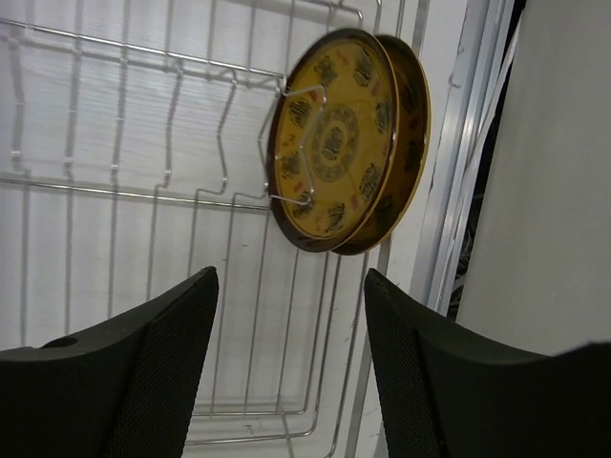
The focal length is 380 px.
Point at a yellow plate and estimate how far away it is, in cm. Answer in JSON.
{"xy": [348, 143], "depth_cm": 25.1}
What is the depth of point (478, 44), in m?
0.375
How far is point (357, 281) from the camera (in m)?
0.371
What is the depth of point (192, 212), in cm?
32.4
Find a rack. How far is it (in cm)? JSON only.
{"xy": [92, 137], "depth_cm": 29.6}
